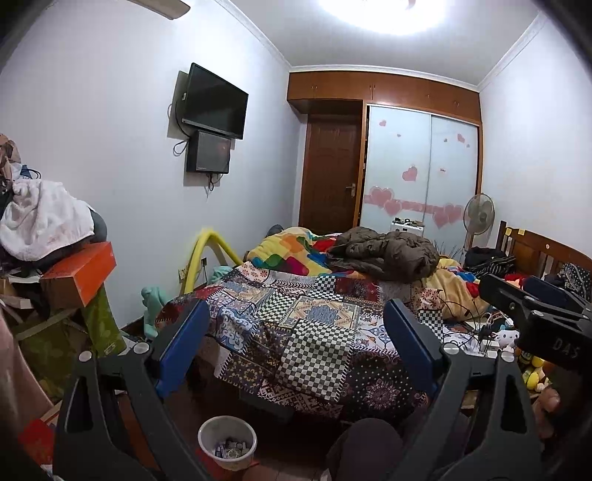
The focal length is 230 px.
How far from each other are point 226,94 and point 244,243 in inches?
56.23

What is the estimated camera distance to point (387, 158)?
7.790 ft

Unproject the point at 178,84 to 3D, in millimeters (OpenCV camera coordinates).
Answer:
(-747, -977, 1056)

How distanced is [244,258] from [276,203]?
3.033ft

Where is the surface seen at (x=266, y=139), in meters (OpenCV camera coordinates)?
(-0.319, -1.077, 2.319)

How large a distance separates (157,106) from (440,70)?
112.29 inches

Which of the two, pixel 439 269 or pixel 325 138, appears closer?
pixel 439 269

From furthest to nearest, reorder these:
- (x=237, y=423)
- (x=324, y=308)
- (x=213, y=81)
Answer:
1. (x=213, y=81)
2. (x=324, y=308)
3. (x=237, y=423)

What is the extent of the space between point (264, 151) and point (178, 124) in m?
1.237

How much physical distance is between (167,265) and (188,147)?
80.0 cm

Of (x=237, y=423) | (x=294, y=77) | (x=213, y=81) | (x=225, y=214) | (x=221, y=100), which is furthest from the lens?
(x=294, y=77)

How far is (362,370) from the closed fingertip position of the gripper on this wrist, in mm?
581

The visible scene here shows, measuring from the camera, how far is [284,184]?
118.09 inches

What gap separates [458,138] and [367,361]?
108.53 inches

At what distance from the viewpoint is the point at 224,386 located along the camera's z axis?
2.851 feet

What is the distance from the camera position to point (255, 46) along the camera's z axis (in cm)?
164.0

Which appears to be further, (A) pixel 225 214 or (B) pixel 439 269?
(A) pixel 225 214

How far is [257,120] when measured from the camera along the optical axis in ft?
6.746

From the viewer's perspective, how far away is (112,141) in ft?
2.562

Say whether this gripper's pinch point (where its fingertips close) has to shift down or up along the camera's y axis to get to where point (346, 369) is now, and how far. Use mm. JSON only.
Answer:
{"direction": "down", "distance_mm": 346}

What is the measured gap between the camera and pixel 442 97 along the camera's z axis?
193.0 cm

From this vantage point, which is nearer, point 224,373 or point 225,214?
point 224,373

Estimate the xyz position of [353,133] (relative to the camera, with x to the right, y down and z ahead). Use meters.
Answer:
(0.821, -1.509, 2.956)

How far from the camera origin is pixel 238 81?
1.611 metres

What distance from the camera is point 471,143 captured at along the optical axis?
197.1 centimetres

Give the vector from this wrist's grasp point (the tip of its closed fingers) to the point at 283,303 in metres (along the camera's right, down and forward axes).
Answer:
(-0.046, 0.215, 0.716)

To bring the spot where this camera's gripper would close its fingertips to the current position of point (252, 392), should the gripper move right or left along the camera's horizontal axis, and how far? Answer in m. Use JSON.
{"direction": "left", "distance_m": 0.129}
